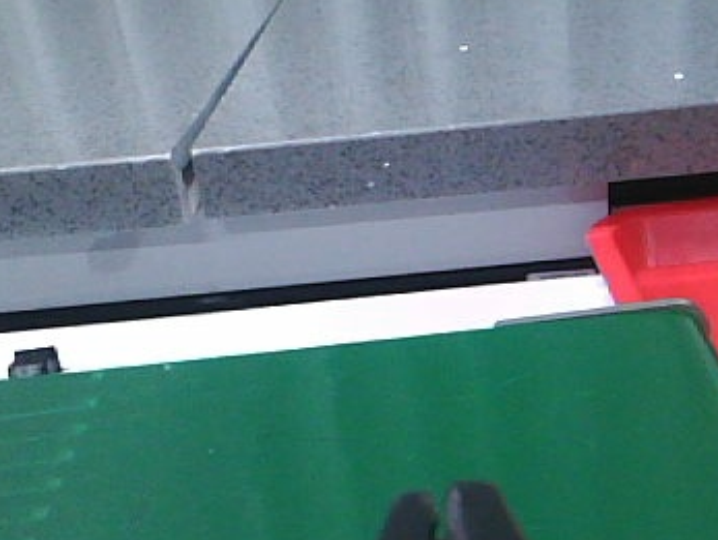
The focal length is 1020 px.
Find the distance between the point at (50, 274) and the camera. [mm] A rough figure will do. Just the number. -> 581
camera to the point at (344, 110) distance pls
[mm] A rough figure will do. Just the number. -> 561
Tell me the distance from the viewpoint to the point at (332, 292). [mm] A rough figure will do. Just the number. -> 580
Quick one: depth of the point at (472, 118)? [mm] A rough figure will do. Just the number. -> 523
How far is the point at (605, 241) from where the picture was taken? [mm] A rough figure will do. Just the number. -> 528
